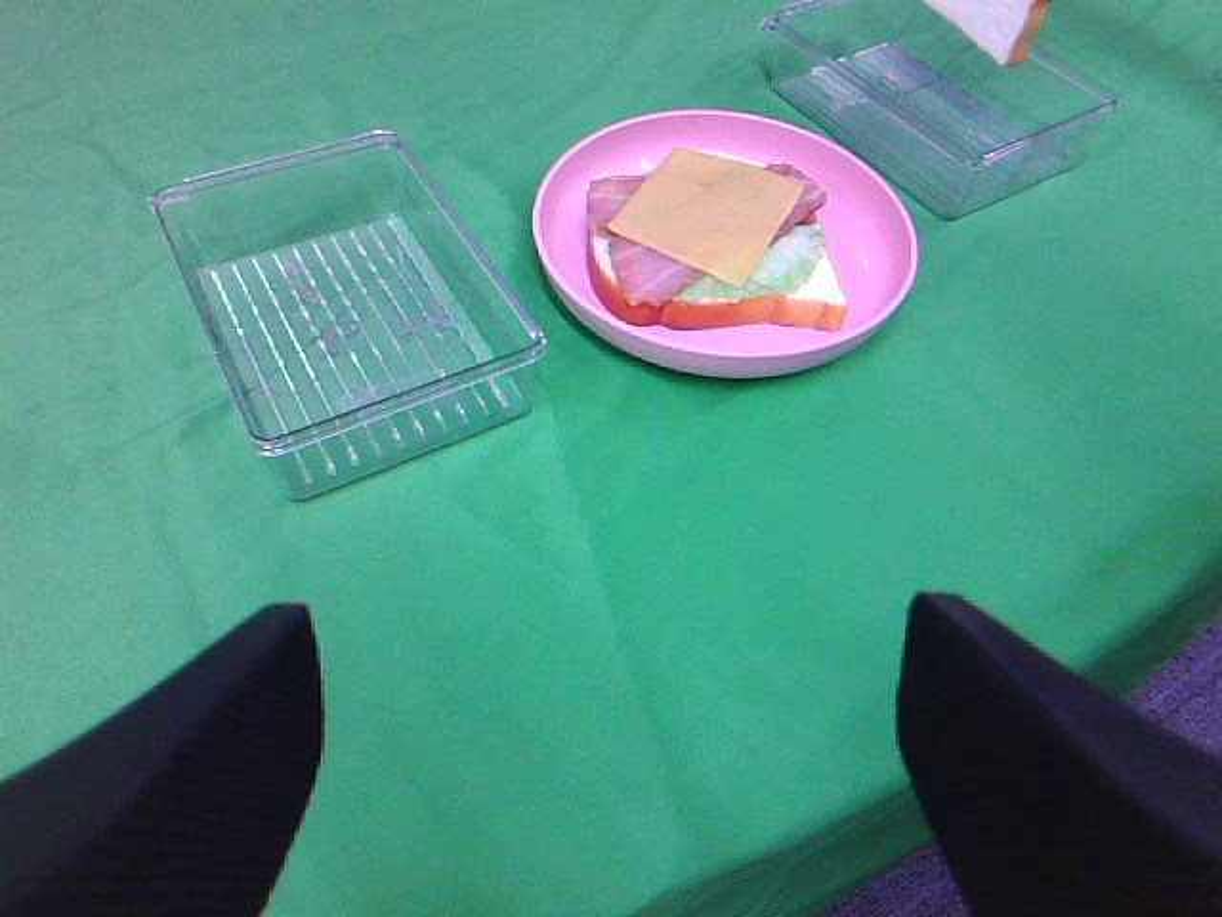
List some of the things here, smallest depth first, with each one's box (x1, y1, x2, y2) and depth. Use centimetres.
1. clear plastic container: [151, 130, 546, 499]; 49.5 cm
2. bread slice: [588, 222, 848, 331]; 49.8 cm
3. sandwich: [588, 149, 848, 331]; 50.8 cm
4. pink plate: [533, 109, 918, 378]; 54.0 cm
5. clear plastic container: [762, 0, 1117, 218]; 67.7 cm

